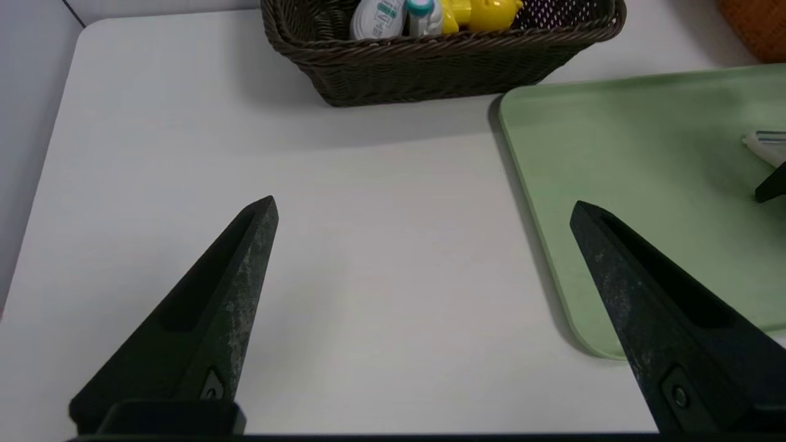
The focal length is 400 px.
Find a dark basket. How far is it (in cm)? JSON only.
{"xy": [366, 71], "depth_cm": 33.4}
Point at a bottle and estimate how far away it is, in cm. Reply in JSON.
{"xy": [377, 17], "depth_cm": 36.4}
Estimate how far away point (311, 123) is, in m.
0.389
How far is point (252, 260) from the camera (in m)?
0.100
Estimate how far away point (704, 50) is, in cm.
45.6
